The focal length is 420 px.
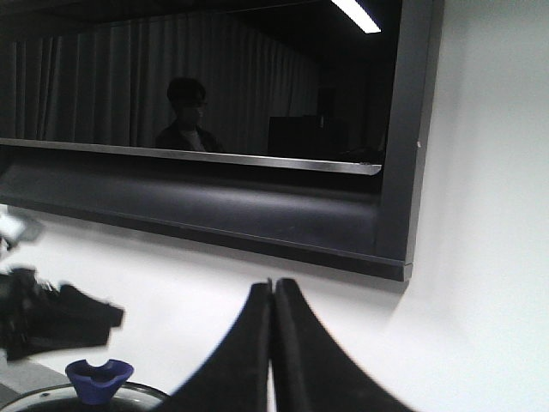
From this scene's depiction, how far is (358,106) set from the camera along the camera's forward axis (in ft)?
1.772

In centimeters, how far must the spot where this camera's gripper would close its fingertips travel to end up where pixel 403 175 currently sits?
40.6

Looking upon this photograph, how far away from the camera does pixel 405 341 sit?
547 millimetres

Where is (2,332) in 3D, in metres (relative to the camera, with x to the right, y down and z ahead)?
(-0.222, 0.109, 0.341)

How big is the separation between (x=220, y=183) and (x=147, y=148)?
14.5cm

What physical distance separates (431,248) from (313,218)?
0.511ft

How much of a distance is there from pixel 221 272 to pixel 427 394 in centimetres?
34.3

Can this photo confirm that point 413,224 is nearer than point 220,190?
Yes

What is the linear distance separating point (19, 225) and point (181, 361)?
39.9cm

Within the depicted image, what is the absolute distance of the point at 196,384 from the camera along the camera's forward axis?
7.0 cm

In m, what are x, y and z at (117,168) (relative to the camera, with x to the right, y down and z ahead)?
(-0.284, -0.050, 0.750)

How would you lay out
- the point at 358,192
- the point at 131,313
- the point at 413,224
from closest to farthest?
the point at 413,224 → the point at 358,192 → the point at 131,313

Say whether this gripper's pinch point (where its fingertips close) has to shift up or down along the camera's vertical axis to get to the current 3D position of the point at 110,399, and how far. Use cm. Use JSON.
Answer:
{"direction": "down", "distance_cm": 16.5}

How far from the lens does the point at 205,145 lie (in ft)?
2.141

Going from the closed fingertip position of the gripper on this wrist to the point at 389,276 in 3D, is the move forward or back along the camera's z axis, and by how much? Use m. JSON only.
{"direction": "forward", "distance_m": 0.381}

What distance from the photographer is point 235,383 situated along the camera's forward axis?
6.9 centimetres

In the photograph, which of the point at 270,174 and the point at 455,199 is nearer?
the point at 455,199

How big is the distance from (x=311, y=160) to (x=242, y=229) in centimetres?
15.2

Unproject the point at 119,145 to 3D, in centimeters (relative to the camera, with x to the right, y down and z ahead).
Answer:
(-27.8, -9.1, 74.2)

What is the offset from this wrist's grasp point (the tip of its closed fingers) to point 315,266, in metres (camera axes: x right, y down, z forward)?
(0.054, 0.070, 0.496)

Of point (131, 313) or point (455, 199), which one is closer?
point (455, 199)

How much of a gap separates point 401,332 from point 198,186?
364 mm

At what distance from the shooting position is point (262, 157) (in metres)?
0.586

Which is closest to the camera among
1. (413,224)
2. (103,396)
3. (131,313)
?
(103,396)

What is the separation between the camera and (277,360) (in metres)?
0.102

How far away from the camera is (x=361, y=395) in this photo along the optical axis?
0.208 feet

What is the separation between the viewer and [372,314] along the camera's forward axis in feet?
1.863
